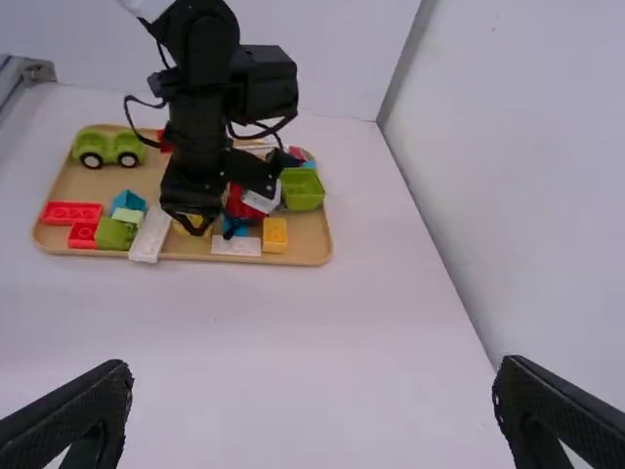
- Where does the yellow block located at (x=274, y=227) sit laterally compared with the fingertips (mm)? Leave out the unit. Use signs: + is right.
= -56
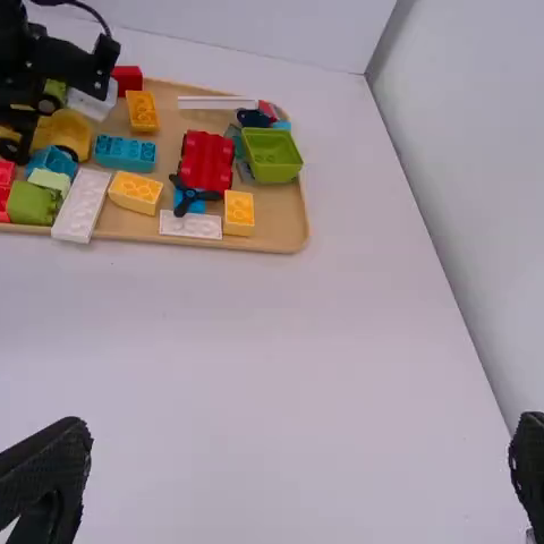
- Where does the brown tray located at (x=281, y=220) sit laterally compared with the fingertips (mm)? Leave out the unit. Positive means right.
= -27
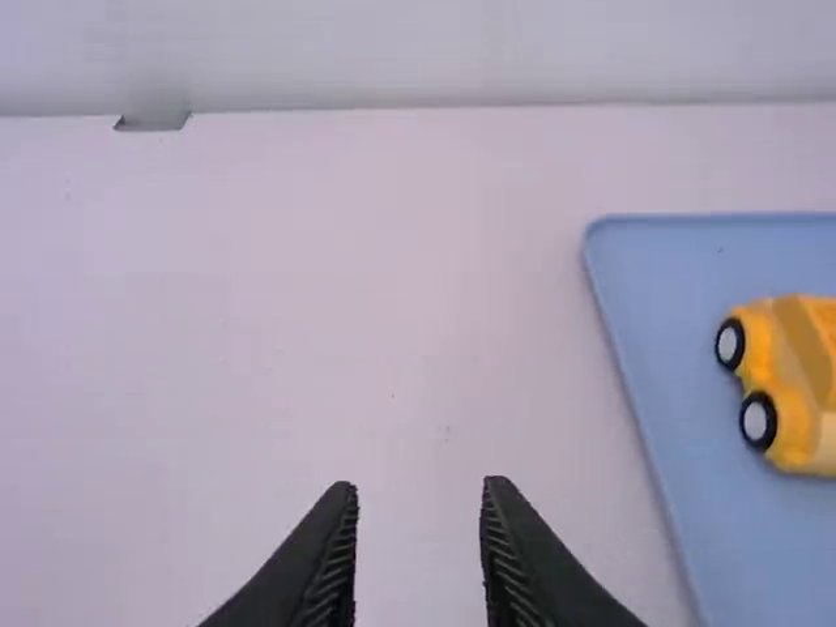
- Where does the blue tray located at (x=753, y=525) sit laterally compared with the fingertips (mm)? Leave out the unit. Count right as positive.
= +151
